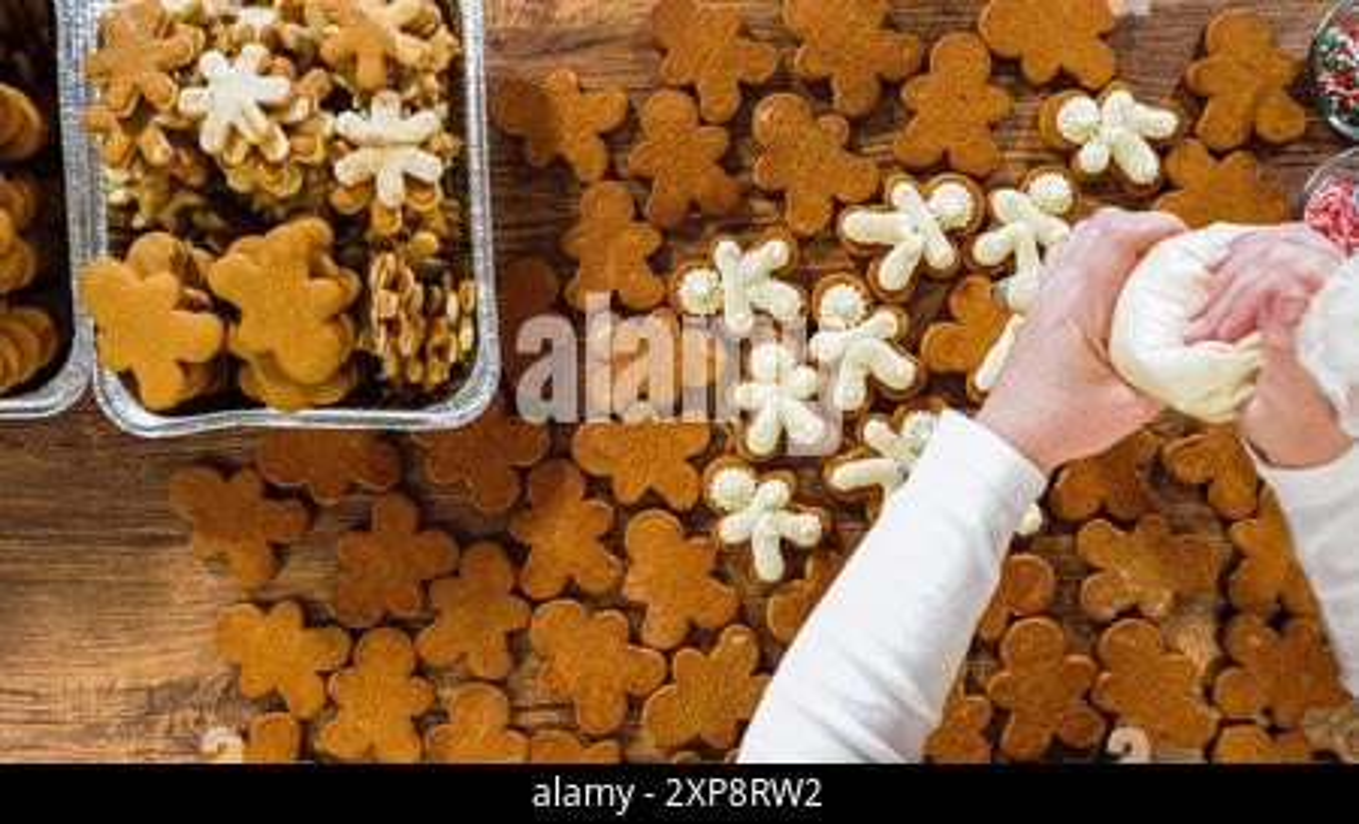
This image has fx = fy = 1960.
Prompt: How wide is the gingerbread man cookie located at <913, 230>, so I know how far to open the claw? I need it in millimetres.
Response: Around 58 mm

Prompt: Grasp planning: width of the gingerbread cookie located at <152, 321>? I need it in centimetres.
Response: Around 7.9 cm

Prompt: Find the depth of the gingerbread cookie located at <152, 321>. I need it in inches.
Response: Around 38.3 in

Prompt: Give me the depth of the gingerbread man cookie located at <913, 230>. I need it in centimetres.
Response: Around 109.0 cm

